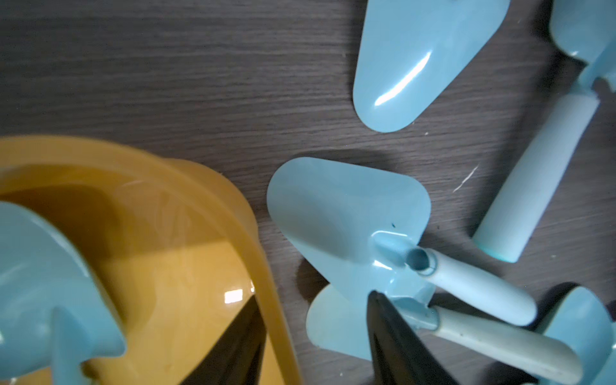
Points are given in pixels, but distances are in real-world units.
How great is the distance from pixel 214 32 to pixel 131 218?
0.306 feet

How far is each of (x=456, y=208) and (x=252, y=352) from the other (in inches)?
5.65

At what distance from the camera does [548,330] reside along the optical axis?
0.571ft

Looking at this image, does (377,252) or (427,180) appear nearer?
(377,252)

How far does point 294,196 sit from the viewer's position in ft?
0.370

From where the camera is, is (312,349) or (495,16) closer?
(495,16)

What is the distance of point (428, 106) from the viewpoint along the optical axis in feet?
0.422

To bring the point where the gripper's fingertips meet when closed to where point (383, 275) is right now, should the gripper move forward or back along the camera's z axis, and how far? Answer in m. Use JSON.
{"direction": "forward", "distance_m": 0.018}

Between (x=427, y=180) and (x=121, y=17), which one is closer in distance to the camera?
(x=121, y=17)

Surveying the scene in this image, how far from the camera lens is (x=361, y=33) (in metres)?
0.114

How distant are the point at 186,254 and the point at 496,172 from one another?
19.9 centimetres

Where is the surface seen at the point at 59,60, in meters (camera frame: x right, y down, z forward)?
(-0.111, -0.051, 0.094)

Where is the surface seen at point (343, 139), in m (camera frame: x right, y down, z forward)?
(0.017, -0.025, 0.123)

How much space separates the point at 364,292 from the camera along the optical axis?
0.377 ft

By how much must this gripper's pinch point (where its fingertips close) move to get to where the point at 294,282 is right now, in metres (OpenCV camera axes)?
(-0.012, 0.006, 0.038)

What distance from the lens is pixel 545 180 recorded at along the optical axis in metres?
0.127

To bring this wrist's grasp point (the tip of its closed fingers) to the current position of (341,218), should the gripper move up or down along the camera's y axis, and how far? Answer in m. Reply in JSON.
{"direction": "up", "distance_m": 0.035}

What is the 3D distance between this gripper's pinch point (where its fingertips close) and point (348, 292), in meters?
0.027

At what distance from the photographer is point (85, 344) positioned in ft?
0.346

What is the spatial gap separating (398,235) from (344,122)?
6.4cm

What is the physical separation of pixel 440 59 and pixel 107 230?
0.180 metres

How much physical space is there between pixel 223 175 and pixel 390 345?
100mm

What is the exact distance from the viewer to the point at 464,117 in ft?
0.441

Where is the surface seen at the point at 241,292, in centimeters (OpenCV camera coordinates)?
(-4.1, 5.7, 12.3)

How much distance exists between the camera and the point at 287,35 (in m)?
0.108
